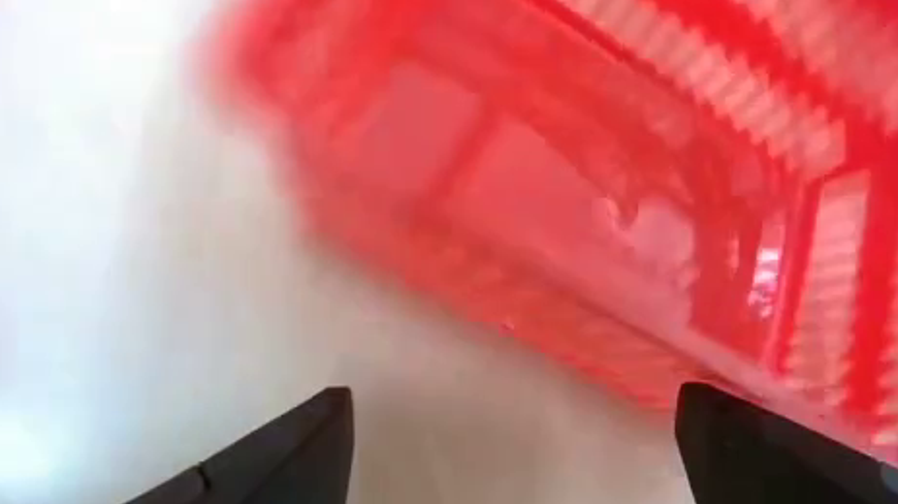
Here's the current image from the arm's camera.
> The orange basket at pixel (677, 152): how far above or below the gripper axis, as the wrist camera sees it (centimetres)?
Up: 3.6 centimetres
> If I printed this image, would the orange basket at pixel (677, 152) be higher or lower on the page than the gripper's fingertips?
Higher
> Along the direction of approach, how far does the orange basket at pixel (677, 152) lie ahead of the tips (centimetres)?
8.4 centimetres
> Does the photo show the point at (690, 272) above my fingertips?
Yes
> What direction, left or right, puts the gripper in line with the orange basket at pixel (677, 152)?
Right
